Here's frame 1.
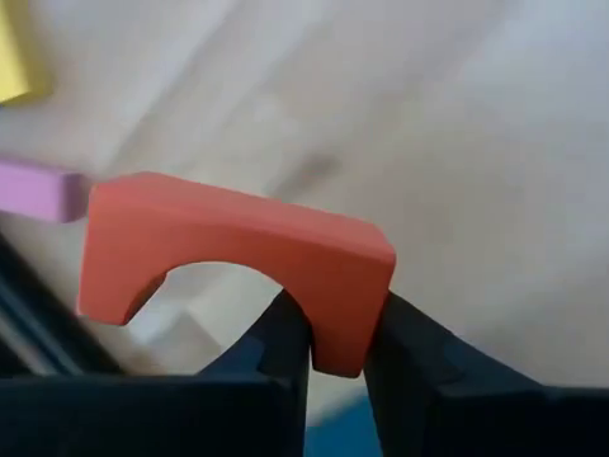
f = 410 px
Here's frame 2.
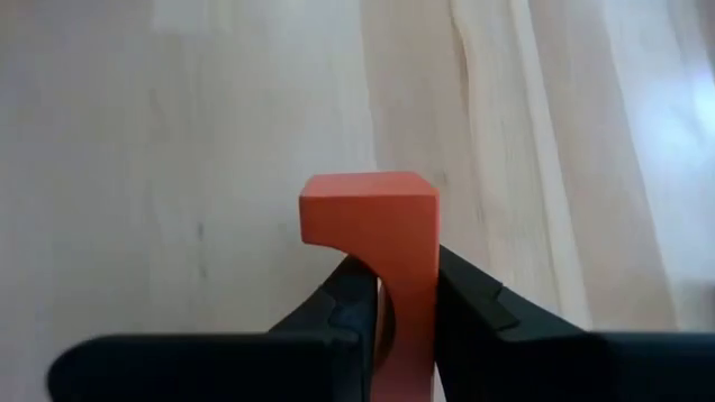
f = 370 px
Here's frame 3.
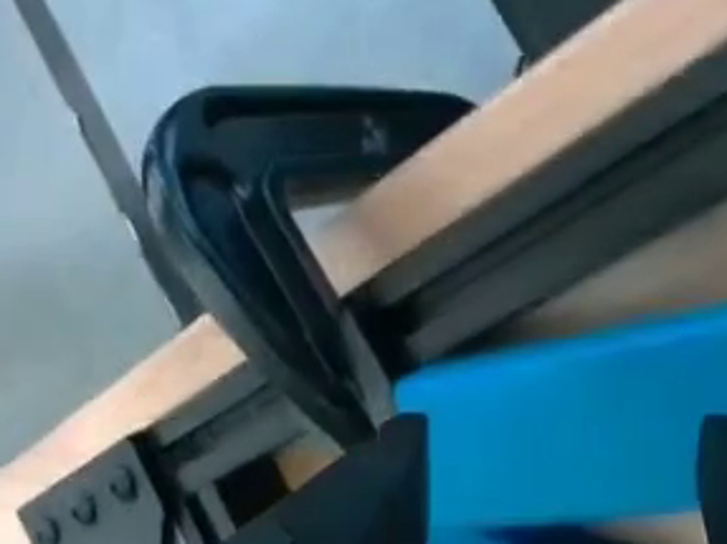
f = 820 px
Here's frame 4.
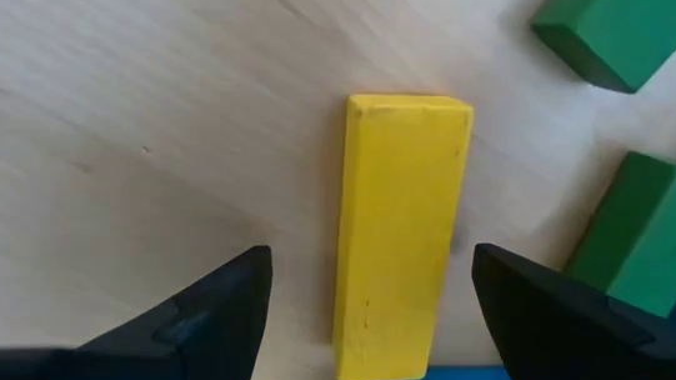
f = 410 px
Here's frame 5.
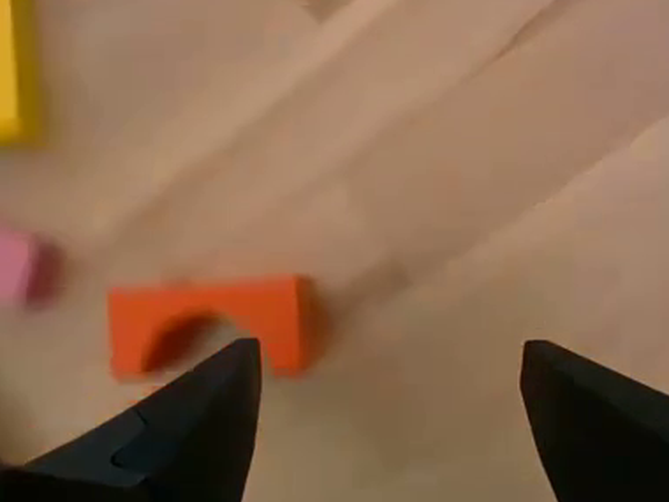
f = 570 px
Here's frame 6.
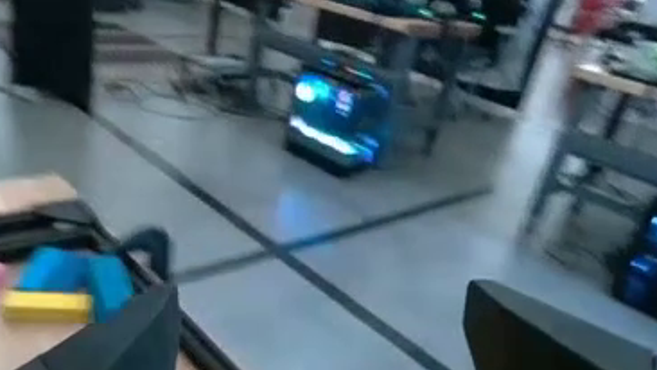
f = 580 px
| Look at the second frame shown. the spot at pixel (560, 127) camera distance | 18.4 cm. |
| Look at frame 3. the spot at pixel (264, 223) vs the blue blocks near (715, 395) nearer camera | The blue blocks near (715, 395). |
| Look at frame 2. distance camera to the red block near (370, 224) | 7.6 cm. |
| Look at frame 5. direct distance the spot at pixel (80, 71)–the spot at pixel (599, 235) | 19.3 cm. |
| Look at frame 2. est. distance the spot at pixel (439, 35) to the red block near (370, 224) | 14.2 cm. |
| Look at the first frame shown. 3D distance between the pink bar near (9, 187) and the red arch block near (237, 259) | 17.7 cm. |
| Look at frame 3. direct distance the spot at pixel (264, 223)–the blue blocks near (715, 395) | 8.9 cm. |
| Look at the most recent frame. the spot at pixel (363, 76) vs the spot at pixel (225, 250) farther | The spot at pixel (363, 76). |
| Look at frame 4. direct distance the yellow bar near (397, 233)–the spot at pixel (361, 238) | 0.8 cm. |
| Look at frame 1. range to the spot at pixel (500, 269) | 17.2 cm. |
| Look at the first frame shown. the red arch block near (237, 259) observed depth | 7.8 cm. |
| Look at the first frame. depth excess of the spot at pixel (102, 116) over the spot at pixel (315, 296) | 11.2 cm. |
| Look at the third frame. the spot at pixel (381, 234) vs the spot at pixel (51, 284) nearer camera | The spot at pixel (381, 234). |
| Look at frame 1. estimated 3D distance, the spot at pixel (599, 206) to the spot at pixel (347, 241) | 13.2 cm. |
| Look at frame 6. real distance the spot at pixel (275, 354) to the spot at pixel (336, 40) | 227.8 cm. |
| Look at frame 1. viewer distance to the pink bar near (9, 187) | 19.3 cm. |
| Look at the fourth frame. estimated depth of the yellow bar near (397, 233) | 9.4 cm. |
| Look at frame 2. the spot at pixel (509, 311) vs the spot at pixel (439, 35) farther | The spot at pixel (439, 35). |
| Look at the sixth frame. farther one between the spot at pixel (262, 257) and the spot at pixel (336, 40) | The spot at pixel (336, 40). |
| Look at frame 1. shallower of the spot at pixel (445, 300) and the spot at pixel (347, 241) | The spot at pixel (347, 241). |
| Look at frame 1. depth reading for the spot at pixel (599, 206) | 15.9 cm. |
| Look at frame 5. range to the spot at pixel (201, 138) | 20.5 cm. |
